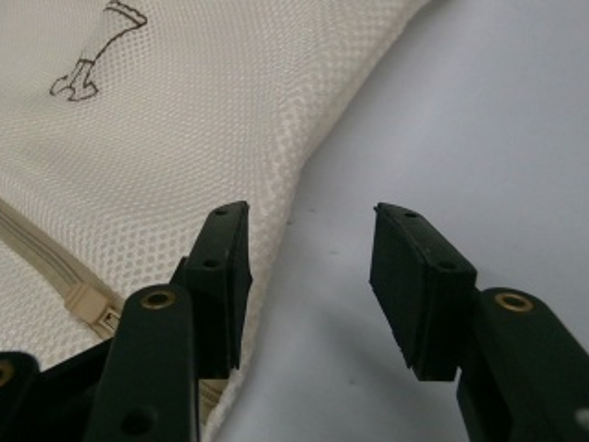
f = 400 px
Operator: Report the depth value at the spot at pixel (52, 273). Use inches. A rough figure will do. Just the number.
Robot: 6
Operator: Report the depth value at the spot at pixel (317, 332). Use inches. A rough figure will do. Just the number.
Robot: 5
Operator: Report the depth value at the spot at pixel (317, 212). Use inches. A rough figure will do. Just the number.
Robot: 6
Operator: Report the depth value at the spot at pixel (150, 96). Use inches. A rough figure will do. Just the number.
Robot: 8
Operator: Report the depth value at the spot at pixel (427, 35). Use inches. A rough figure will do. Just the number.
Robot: 8
